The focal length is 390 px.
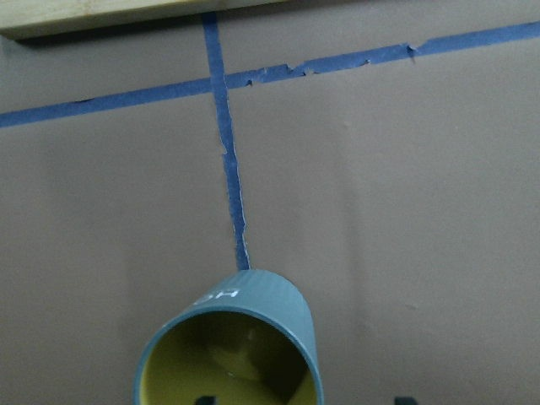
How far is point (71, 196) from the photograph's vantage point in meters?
0.271

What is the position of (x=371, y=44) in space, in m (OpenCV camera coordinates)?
(0.065, -0.102, 0.254)

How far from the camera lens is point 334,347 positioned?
25.9cm

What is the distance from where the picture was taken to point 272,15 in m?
0.258

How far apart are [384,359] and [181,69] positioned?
0.773 ft

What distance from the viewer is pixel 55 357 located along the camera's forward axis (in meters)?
0.274

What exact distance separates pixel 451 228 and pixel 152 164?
0.203 metres

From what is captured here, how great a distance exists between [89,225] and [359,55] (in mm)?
216

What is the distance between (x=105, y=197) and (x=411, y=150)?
0.682 feet

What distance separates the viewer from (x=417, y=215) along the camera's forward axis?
0.254 meters

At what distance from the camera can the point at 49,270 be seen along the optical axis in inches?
10.77

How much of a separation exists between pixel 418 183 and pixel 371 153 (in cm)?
3.6

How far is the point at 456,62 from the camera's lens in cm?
25.0

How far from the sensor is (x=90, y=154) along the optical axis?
270mm

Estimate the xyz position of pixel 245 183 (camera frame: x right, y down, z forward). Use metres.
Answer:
(-0.017, -0.012, 0.262)

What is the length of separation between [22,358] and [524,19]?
0.408m

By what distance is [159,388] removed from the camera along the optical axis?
19.0cm

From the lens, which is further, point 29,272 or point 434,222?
point 29,272

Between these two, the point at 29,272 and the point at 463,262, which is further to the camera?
the point at 29,272

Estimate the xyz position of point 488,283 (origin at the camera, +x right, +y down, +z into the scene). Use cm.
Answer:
(14.1, 5.3, 25.1)

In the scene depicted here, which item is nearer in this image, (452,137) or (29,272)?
(452,137)
